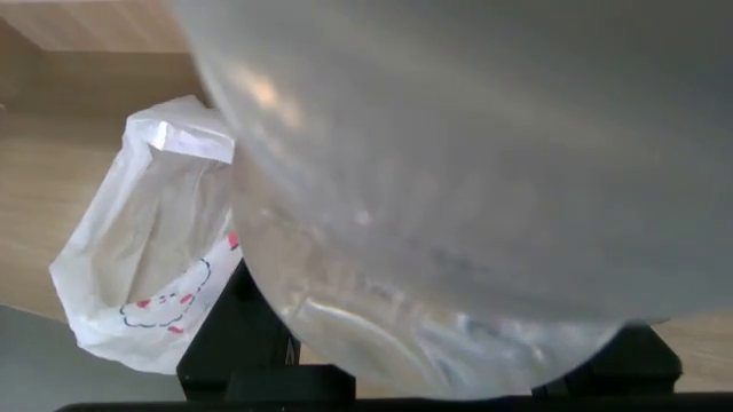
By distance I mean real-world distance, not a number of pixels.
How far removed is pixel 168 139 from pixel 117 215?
0.136 meters

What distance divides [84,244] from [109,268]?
0.156 feet

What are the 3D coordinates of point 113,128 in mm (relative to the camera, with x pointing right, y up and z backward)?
(-414, 127, -613)

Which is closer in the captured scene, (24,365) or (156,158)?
(156,158)

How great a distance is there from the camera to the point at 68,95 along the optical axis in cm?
67.5

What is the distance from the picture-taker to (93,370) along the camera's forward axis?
114.0 centimetres

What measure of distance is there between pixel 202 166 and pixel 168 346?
23.7cm

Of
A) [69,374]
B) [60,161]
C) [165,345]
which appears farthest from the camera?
[69,374]

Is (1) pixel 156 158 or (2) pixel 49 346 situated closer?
(1) pixel 156 158

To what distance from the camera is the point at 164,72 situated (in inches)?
25.97

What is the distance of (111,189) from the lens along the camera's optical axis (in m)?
0.506

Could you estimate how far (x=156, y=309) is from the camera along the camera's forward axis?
396mm

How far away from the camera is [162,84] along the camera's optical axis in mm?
646

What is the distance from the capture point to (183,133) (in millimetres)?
472

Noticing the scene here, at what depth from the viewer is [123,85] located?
664 mm

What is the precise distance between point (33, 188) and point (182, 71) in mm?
297

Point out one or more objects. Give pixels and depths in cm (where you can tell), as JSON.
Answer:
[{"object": "bag", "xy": [150, 263], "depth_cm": 48.5}, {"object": "bottle", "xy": [459, 172]}]

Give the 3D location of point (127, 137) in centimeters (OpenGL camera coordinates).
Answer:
(-30.6, 8.8, -48.1)
